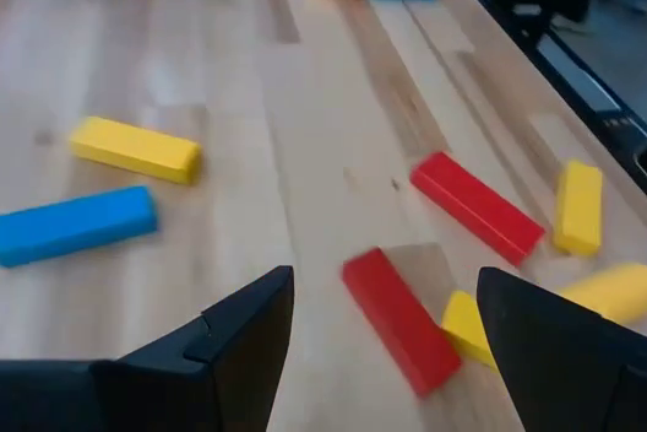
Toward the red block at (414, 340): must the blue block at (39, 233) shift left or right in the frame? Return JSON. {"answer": "right"}
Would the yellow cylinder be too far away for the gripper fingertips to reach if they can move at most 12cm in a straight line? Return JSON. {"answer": true}
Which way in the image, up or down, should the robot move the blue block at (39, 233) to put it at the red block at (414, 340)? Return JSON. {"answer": "down"}
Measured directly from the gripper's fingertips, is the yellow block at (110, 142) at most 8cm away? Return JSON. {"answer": false}
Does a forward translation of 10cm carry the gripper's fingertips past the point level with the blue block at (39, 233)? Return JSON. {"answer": true}
